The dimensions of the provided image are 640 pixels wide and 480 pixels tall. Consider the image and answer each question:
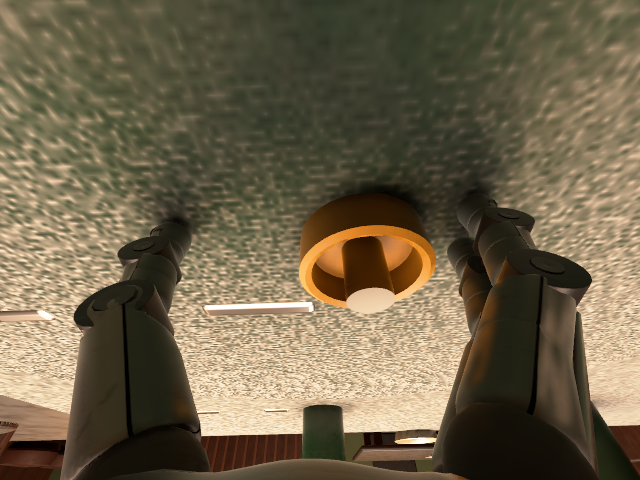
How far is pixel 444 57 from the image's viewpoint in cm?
8.2

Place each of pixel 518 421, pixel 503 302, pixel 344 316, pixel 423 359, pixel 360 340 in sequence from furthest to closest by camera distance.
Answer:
pixel 423 359, pixel 360 340, pixel 344 316, pixel 503 302, pixel 518 421

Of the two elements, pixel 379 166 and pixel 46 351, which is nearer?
pixel 379 166

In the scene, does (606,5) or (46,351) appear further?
(46,351)

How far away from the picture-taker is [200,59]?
8.1 cm

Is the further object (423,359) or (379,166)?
(423,359)

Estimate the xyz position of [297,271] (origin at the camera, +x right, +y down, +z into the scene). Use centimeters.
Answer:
(-1.4, 2.0, 16.1)

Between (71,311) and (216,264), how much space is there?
0.134 m

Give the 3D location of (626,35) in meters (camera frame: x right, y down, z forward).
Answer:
(0.093, -0.062, 0.078)

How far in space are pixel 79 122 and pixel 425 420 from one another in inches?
27.07

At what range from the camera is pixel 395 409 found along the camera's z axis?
0.458m

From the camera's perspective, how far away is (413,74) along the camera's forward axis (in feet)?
0.278

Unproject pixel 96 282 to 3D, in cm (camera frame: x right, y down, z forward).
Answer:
(-14.4, 2.7, 16.6)

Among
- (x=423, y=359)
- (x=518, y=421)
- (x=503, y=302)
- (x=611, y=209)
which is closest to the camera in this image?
(x=518, y=421)

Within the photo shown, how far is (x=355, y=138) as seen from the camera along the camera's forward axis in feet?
0.328

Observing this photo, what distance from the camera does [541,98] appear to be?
9.1cm

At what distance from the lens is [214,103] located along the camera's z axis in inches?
3.55

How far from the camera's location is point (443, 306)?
0.196m

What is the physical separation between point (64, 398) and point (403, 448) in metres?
2.115

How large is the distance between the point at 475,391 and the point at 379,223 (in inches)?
2.70

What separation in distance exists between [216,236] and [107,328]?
2.99 inches

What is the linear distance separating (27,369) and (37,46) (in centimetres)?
36.6

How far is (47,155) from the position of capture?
0.103m
